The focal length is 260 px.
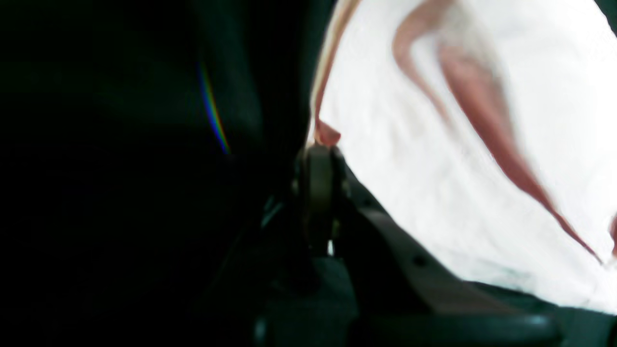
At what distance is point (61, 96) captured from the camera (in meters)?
0.099

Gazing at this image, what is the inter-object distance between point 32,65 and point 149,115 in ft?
0.137

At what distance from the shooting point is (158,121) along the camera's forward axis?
111mm

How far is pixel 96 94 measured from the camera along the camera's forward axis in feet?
0.336

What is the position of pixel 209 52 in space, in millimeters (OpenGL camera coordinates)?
(-46, 55, -116)

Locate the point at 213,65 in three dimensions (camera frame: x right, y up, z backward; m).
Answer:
(-0.045, 0.050, -0.117)

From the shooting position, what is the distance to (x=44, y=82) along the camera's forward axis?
0.097 metres

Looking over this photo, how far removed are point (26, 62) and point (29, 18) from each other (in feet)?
0.055

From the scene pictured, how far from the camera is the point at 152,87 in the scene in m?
0.110

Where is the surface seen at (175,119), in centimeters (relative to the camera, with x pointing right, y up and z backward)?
(-6.0, 2.5, -11.3)

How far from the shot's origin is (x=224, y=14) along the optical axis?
11.7cm

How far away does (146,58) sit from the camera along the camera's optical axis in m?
0.109

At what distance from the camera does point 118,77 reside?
0.105 meters

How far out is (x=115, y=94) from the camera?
0.105 meters
